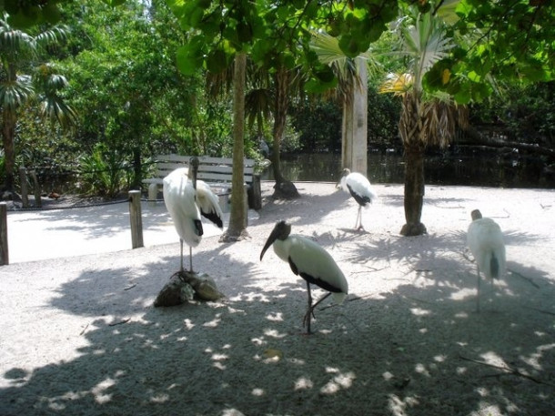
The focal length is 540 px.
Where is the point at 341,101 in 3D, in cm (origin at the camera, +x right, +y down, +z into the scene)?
(154, -256, 1291)

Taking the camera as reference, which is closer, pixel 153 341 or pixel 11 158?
pixel 153 341

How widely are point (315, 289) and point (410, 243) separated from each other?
2541mm

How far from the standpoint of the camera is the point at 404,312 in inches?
201

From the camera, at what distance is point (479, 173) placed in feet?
76.9

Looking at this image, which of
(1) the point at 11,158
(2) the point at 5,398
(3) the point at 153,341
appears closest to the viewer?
(2) the point at 5,398

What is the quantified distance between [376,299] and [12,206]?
985 cm

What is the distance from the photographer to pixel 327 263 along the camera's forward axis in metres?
4.70

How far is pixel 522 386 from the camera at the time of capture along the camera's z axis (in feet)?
11.9

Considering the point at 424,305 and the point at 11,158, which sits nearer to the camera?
the point at 424,305

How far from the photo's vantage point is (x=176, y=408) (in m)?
3.45

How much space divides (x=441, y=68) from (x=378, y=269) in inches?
138

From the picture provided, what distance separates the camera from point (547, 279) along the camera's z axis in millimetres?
6020

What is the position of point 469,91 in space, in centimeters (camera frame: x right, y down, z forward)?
(136, -82, 379)

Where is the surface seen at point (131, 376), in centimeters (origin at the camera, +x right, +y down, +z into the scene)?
(-106, 122, 389)

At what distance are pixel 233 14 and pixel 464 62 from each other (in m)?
1.88

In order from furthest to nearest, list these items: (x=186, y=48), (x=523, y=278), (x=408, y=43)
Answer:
1. (x=408, y=43)
2. (x=523, y=278)
3. (x=186, y=48)

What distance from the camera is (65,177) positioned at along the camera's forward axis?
1557 centimetres

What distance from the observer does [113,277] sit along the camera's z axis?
6.52 m

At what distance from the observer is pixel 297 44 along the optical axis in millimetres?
4023

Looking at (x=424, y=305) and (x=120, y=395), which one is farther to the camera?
(x=424, y=305)

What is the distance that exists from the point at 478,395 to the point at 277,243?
2119 millimetres

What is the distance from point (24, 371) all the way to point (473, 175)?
71.0 ft
